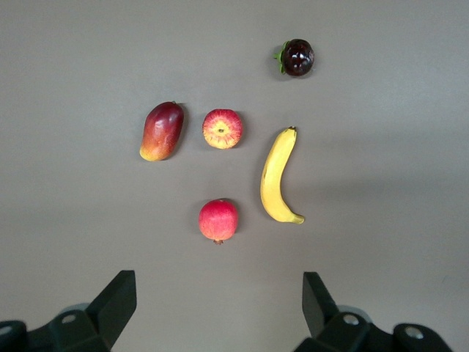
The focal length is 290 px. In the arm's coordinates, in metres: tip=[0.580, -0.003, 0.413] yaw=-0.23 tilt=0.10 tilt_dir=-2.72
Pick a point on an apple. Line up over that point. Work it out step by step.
Apple: at (222, 126)
Where the gripper would land: (248, 179)
Offset right in the picture ≈ -0.040 m
Offset up in the picture ≈ 0.104 m
Picture right, in the arm's axes = (cos(yaw), sin(yaw)) = (cos(-0.23), sin(-0.23)) = (0.974, -0.228)
Picture up, in the arm's axes = (-sin(yaw), cos(yaw)) = (0.228, 0.974)
Move = offset right × picture right + offset up × picture up = -0.040 × (0.974, -0.228) + 0.104 × (0.228, 0.974) = (-0.015, 0.110) m
Goal = tip + move = (0.580, -0.003) + (-0.015, 0.110) = (0.565, 0.107) m
Length of the move = √((-0.015)² + 0.110²) = 0.111 m
Lined up already (within 0.02 m)? 0.111 ≥ 0.02, so no
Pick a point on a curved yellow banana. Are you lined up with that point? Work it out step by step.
Curved yellow banana: at (274, 204)
Where the gripper would land: (248, 179)
Offset right in the picture ≈ 0.052 m
Offset up in the picture ≈ -0.045 m
Picture right, in the arm's axes = (cos(yaw), sin(yaw)) = (cos(-0.23), sin(-0.23)) = (0.974, -0.228)
Picture up, in the arm's axes = (-sin(yaw), cos(yaw)) = (0.228, 0.974)
Move = offset right × picture right + offset up × picture up = 0.052 × (0.974, -0.228) + (-0.045) × (0.228, 0.974) = (0.040, -0.056) m
Goal = tip + move = (0.580, -0.003) + (0.040, -0.056) = (0.620, -0.059) m
Length of the move = √(0.040² + (-0.056)²) = 0.069 m
Lined up (within 0.02 m)? 0.069 ≥ 0.02, so no
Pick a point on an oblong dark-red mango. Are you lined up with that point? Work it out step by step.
Oblong dark-red mango: at (163, 122)
Where the gripper would land: (248, 179)
Offset right in the picture ≈ -0.148 m
Offset up in the picture ≈ 0.113 m
Picture right, in the arm's axes = (cos(yaw), sin(yaw)) = (cos(-0.23), sin(-0.23)) = (0.974, -0.228)
Picture up, in the arm's axes = (-sin(yaw), cos(yaw)) = (0.228, 0.974)
Move = offset right × picture right + offset up × picture up = -0.148 × (0.974, -0.228) + 0.113 × (0.228, 0.974) = (-0.118, 0.144) m
Goal = tip + move = (0.580, -0.003) + (-0.118, 0.144) = (0.462, 0.141) m
Length of the move = √((-0.118)² + 0.144²) = 0.186 m
Lined up (within 0.02 m)? 0.186 ≥ 0.02, so no
